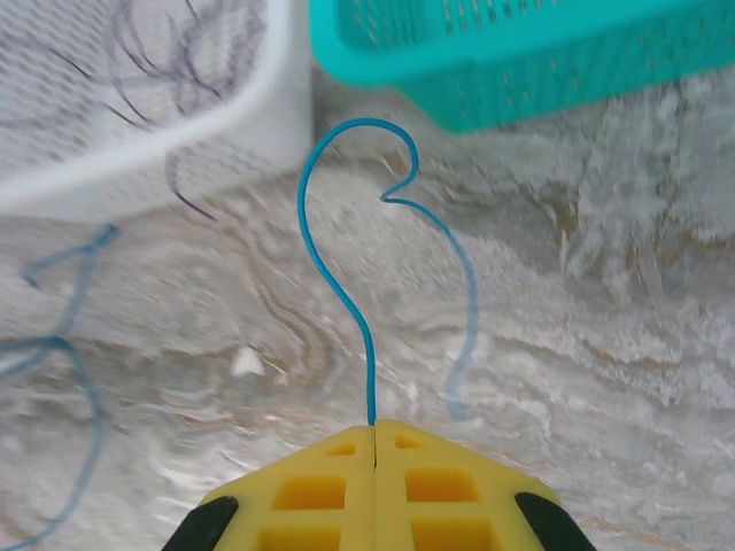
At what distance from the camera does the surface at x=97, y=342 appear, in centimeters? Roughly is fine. around 32 centimeters
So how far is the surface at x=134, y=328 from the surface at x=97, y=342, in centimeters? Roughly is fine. around 4 centimeters
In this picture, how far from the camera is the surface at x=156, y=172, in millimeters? around 250 millimeters
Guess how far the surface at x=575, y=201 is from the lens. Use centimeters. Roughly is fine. around 23 centimeters
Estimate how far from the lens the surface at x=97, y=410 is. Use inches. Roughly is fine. around 12 inches
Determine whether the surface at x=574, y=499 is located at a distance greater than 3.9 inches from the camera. yes
